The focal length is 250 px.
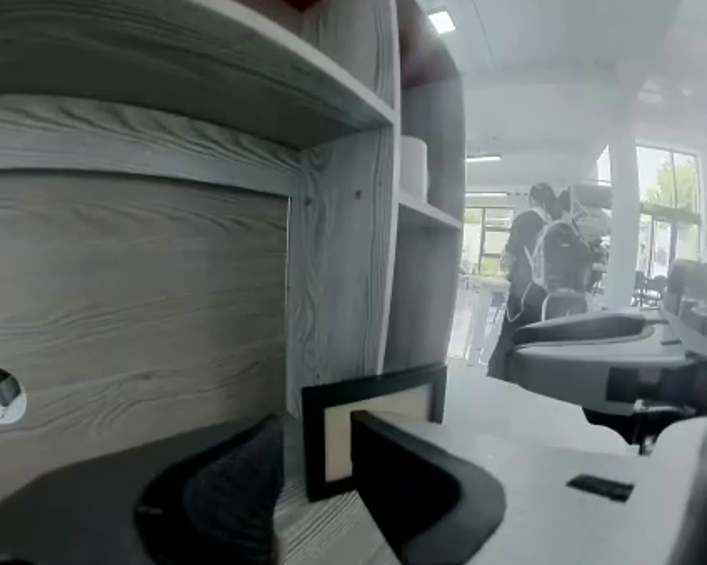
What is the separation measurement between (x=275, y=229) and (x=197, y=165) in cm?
11.1

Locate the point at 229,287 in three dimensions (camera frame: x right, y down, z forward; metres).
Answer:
(-0.126, 0.005, 0.236)

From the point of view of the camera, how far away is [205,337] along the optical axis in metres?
0.220

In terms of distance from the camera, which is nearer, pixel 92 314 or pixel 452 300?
pixel 92 314

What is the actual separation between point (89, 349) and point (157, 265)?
92 millimetres

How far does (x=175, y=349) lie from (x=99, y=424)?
10.2 centimetres

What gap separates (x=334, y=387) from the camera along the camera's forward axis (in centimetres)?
19.8

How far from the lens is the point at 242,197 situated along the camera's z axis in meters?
0.233

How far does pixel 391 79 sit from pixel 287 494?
39.0cm

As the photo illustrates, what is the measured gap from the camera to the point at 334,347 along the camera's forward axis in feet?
0.838

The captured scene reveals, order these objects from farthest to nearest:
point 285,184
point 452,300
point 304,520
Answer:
point 452,300 > point 285,184 > point 304,520

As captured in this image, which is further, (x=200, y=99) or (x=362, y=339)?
(x=362, y=339)

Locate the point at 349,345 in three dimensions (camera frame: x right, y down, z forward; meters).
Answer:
(-0.003, 0.062, 0.244)

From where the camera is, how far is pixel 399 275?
48.8cm

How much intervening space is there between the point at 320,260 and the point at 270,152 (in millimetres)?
124

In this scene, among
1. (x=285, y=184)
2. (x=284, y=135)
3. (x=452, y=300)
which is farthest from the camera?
(x=452, y=300)

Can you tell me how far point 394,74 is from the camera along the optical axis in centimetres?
18.9

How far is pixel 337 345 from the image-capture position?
0.253 meters

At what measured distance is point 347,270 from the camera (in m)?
0.239

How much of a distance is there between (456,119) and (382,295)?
1.231 feet

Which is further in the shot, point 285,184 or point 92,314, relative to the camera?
point 285,184

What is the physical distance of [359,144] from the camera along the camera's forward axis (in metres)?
0.218

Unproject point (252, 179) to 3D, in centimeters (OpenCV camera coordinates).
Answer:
(-9.7, -10.3, 22.5)
